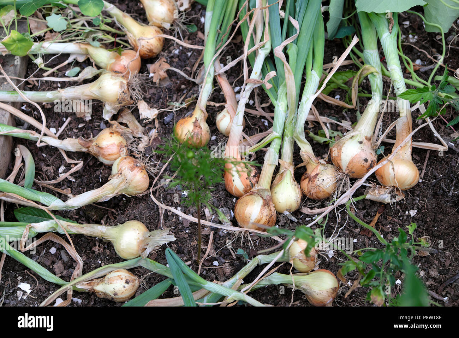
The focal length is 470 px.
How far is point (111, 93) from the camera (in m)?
0.810
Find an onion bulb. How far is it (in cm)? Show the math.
Pixel: (400, 162)
Endpoints: (396, 186), (405, 116)
Size in the image = sqrt((405 - 396)**2 + (186 - 116)**2) = 71 px
Physical size ~ 11.0 cm
Depth = focal length * physical size / size in the image = 470 * 11.0 / 71 = 72.8 cm
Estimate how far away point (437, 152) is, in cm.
78.8
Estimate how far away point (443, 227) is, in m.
0.735
